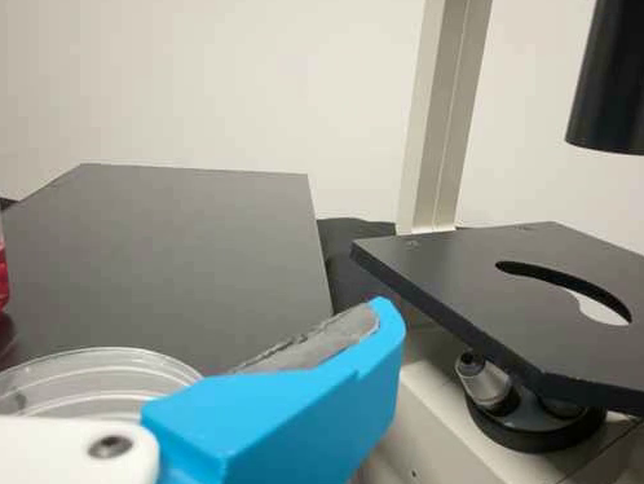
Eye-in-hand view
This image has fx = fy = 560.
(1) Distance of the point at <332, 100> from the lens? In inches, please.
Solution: 38.6
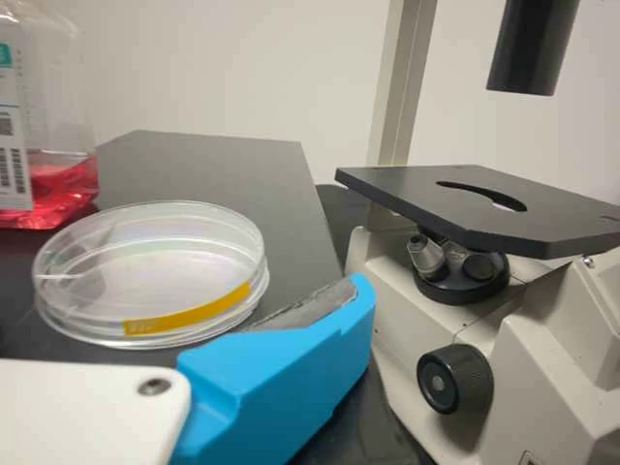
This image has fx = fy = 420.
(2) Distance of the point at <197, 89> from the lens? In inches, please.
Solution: 38.9
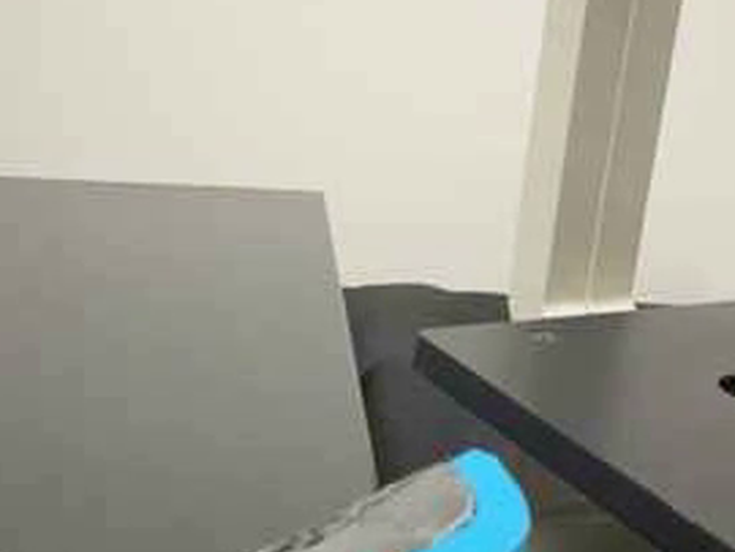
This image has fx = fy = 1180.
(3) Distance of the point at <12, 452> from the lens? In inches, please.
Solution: 12.4
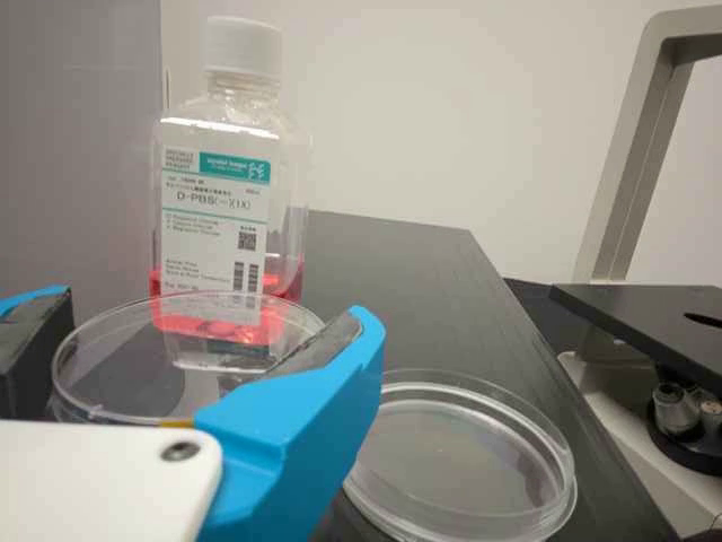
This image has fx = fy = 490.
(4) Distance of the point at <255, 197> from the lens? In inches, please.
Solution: 9.9
